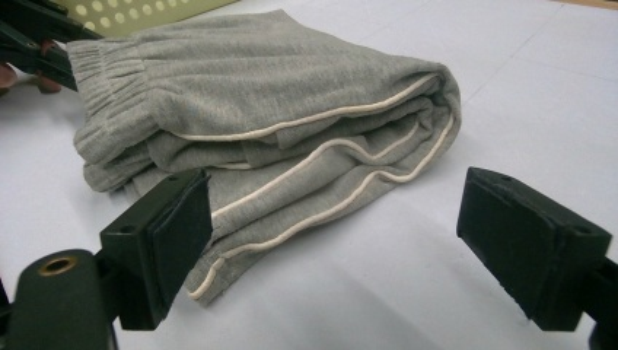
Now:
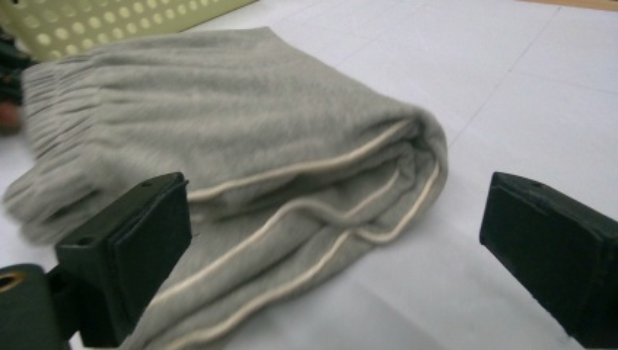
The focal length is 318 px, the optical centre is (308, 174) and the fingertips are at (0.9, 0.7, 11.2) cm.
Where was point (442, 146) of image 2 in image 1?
[457, 101]
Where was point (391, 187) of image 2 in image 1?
[412, 136]
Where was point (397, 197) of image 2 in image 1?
[417, 144]
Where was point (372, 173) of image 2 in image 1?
[394, 126]
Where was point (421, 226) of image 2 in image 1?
[435, 170]
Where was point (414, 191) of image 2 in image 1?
[431, 140]
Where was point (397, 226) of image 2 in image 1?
[416, 168]
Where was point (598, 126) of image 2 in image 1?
[587, 105]
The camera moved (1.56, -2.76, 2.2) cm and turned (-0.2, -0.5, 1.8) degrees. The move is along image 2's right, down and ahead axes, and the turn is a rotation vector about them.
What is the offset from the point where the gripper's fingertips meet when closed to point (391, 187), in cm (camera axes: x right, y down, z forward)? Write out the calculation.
In image 1: (412, 136)
Lens distortion: small
With the camera's turn undone = (412, 136) rotated by (0.2, 0.5, -1.8) degrees = (414, 131)
Shift in y = 131 − 187 = -56 px
Pixels from centre = 131 − 174 = -43 px
Depth = (focal length × move down − pixels from centre × move ahead) ÷ shift = (318 × (-2.76) − (-43) × 2.2) ÷ (-56) = (-877.68 − (-94.6)) ÷ (-56) = -783.08 ÷ (-56) = 14.0 cm
Right of the camera = (x − centre x) × depth ÷ focal length = (391 − 308) × 14.0 ÷ 318 = 3.7 cm
Down from the camera = (y − centre y) × depth ÷ focal length = (187 − 174) × 14.0 ÷ 318 = 0.6 cm
Offset = (right, down, depth) − fingertips = (3.7, 0.6, 14.0) − (0.9, 0.7, 11.2) = (2.8, -0.1, 2.8) cm
Would closing now pinch that exact spot? no
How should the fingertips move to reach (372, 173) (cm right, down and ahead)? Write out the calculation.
In image 1: (394, 126)
Lens distortion: small
With the camera's turn undone = (394, 126) rotated by (0.2, 0.5, -1.8) degrees = (395, 122)
Shift in y = 122 − 173 = -51 px
Pixels from centre = 122 − 174 = -52 px
Depth = (focal length × move down − pixels from centre × move ahead) ÷ shift = (318 × (-2.76) − (-52) × 2.2) ÷ (-51) = (-877.68 − (-114.4)) ÷ (-51) = -763.28 ÷ (-51) = 15.0 cm
Right of the camera = (x − centre x) × depth ÷ focal length = (372 − 308) × 15.0 ÷ 318 = 3.0 cm
Down from the camera = (y − centre y) × depth ÷ focal length = (173 − 174) × 15.0 ÷ 318 = 0.0 cm
Offset = (right, down, depth) − fingertips = (3.0, 0.0, 15.0) − (0.9, 0.7, 11.2) = (2.1, -0.7, 3.8) cm
Would closing now pinch that exact spot? no
